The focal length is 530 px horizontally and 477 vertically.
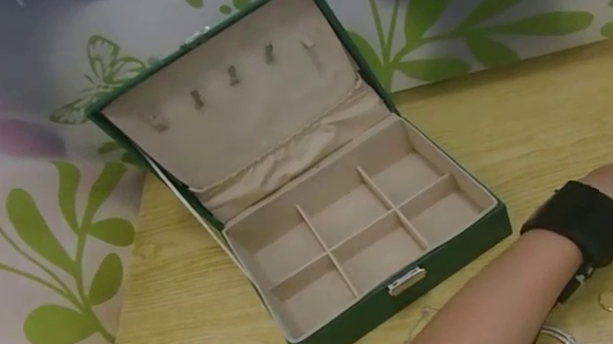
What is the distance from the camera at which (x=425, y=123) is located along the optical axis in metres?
0.608

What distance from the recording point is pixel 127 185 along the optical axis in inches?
28.37

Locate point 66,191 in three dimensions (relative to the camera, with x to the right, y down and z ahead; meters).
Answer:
(-0.239, 0.027, 0.622)

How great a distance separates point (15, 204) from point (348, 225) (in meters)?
0.301

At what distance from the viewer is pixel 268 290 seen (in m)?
0.531

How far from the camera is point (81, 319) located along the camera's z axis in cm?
55.6

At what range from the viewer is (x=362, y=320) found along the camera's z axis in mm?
454

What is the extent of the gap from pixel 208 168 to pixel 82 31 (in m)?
0.187

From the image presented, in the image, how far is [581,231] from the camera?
1.119 feet

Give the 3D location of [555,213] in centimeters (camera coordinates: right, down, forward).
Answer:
(17.8, 3.1, 35.7)

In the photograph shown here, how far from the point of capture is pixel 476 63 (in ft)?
1.935

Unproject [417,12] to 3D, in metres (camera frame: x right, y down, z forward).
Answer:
(0.113, -0.176, 0.544)

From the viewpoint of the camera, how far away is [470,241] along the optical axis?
44.8cm

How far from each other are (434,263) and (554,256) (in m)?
0.127

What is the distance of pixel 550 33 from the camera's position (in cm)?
54.8
